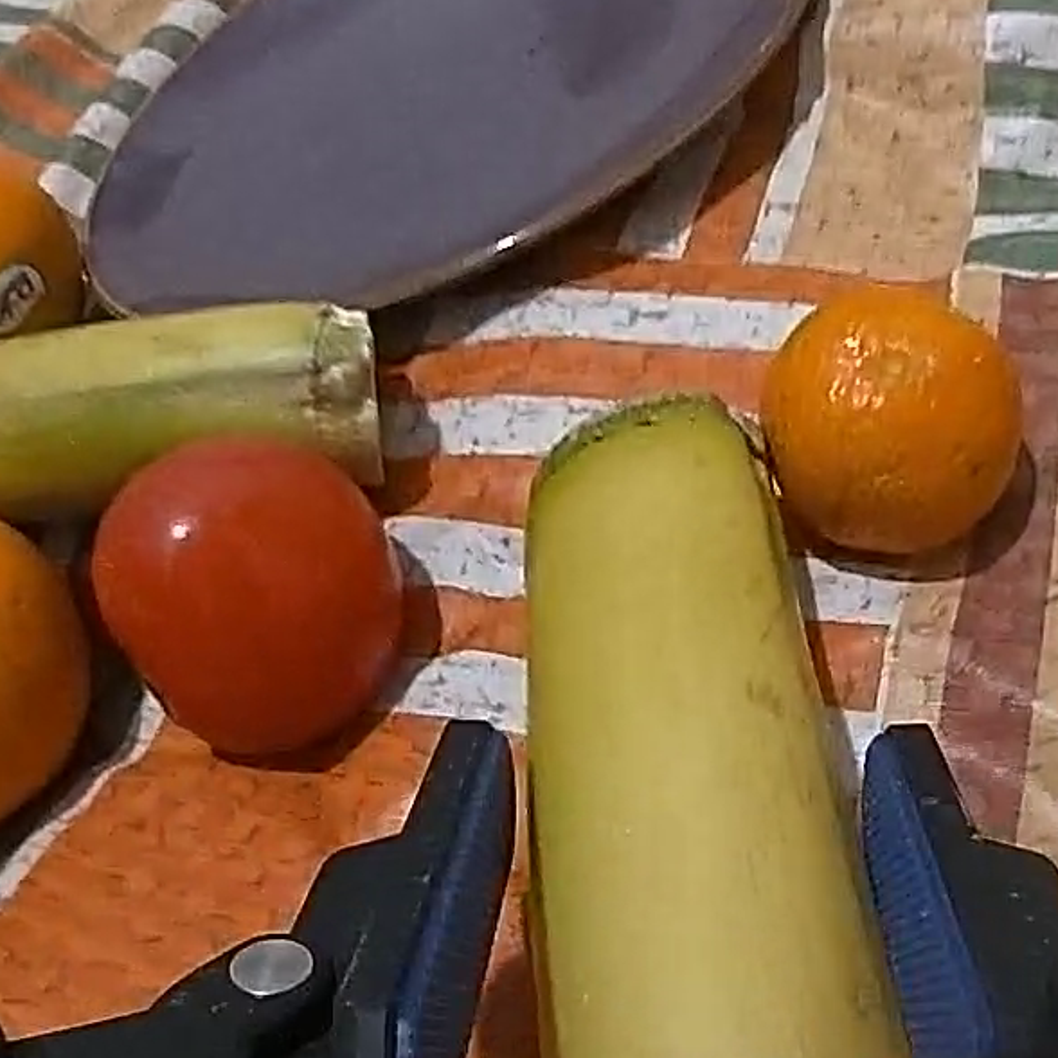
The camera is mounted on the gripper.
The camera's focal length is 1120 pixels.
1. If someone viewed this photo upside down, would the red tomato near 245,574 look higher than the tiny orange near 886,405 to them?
yes
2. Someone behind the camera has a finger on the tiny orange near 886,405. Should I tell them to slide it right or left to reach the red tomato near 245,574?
left
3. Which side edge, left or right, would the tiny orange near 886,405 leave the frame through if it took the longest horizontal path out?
left
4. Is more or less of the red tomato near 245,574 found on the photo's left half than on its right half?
more
